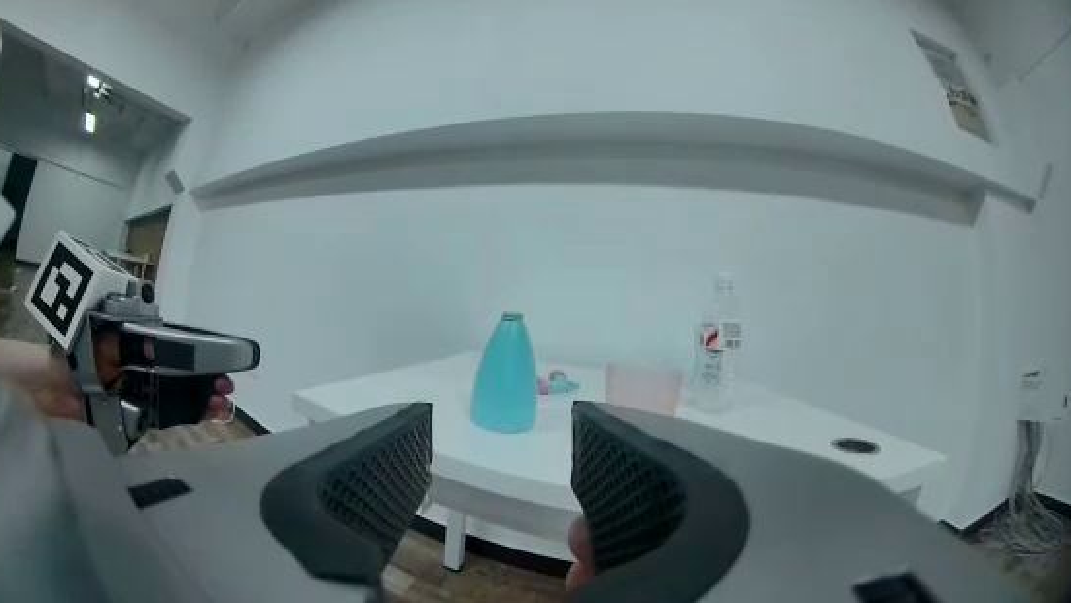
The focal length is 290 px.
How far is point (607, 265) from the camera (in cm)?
83.1
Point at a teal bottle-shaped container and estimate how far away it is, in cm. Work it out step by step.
Pixel: (506, 374)
Endpoints: (477, 373), (535, 373)
Apparent span = 535 - 477 = 58 px
Real span ~ 7.0 cm
Distance from the camera = focal length * real span / apparent span = 290 * 7.0 / 58 = 35.0 cm
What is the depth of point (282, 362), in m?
1.226
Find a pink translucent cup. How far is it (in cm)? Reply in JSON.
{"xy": [642, 390], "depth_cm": 25.5}
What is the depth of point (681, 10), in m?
0.728
